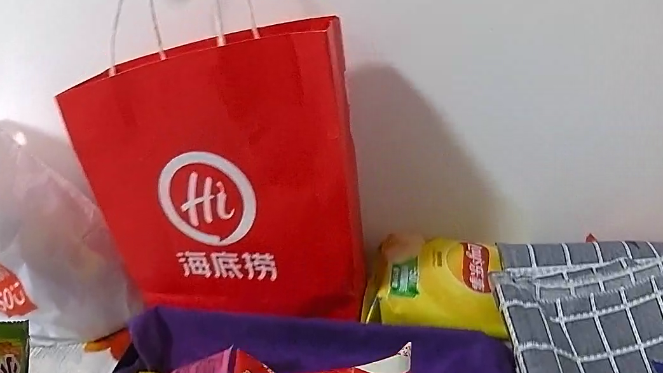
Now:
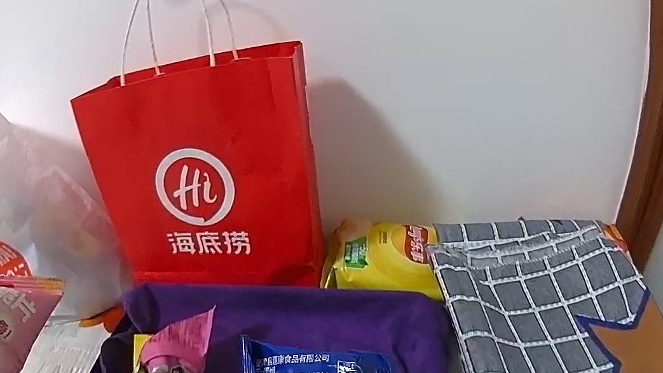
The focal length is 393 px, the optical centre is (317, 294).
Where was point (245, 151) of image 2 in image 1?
[267, 155]
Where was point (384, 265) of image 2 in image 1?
[439, 295]
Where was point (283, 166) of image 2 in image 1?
[317, 175]
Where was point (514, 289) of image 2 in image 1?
[587, 328]
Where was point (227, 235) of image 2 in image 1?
[249, 258]
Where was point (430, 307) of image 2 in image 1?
[493, 351]
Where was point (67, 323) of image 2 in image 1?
[71, 346]
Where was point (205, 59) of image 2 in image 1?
[214, 39]
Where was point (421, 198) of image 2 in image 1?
[481, 210]
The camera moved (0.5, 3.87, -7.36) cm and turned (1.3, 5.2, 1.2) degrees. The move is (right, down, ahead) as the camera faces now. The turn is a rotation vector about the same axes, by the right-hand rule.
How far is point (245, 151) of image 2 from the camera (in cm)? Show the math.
In image 1: (267, 155)
Lens distortion: too large to triangulate
Depth ≈ 32.7 cm
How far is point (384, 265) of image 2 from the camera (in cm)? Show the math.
In image 1: (439, 295)
Lens distortion: small
Without the rotation = (439, 295) rotated by (-1.3, -5.2, -1.2) degrees = (401, 302)
Parallax in y = 302 - 265 = 37 px
Pixels from centre = 302 - 294 = 8 px
Depth = (focal length * move down - pixels from centre * move ahead) / parallax = (393 * 3.87 - 8 * (-7.36)) / 37 = (1520.91 - (-58.88)) / 37 = 1579.79 / 37 = 42.7 cm
